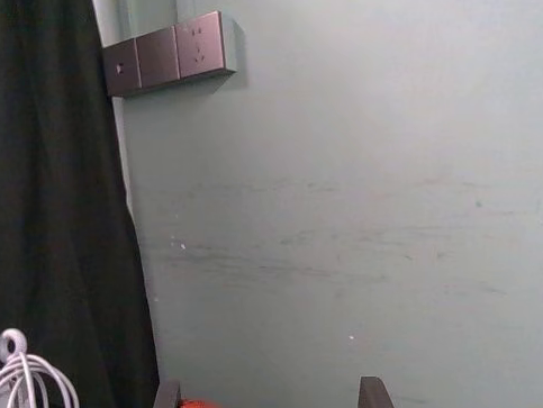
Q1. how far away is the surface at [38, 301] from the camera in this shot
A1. 76.7 centimetres.

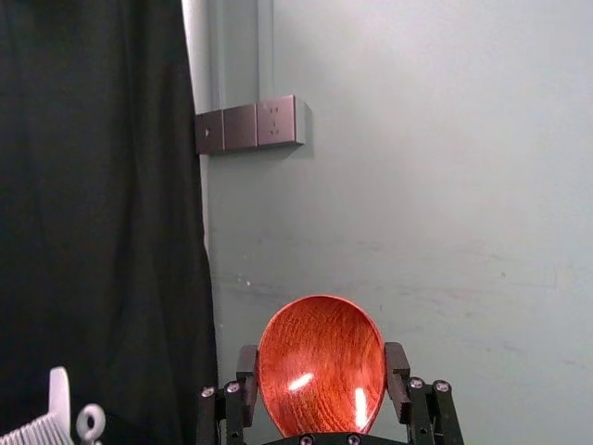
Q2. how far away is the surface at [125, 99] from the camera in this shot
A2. 73.6 centimetres.

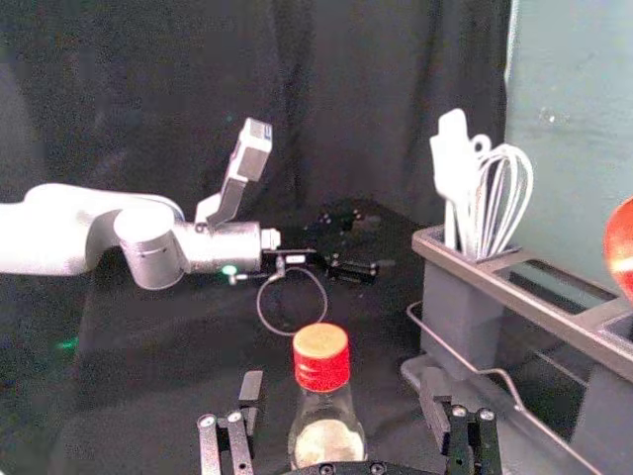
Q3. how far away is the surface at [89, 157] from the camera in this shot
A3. 72.7 centimetres.

